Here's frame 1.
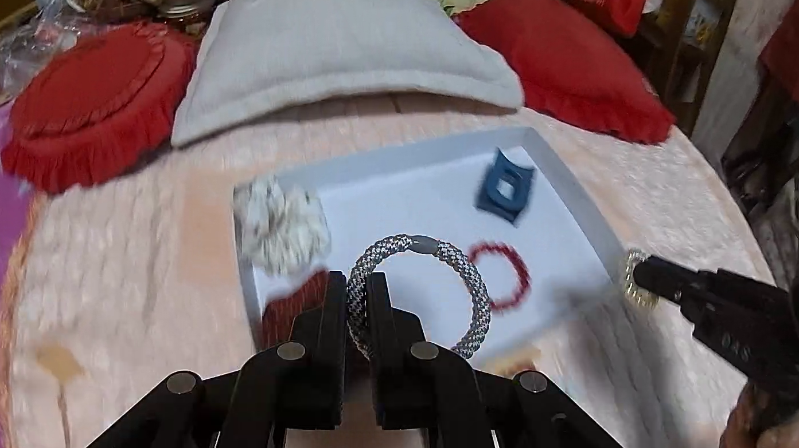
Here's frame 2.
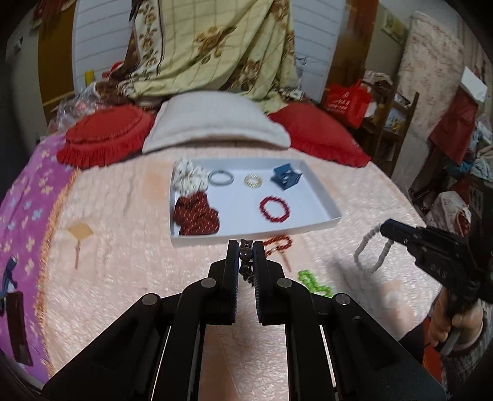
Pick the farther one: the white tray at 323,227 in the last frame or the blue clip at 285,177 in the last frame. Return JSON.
{"value": "blue clip"}
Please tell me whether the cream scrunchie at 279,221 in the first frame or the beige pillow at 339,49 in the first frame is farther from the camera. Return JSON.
{"value": "beige pillow"}
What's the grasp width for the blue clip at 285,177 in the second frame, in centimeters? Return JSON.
{"value_cm": 6.3}
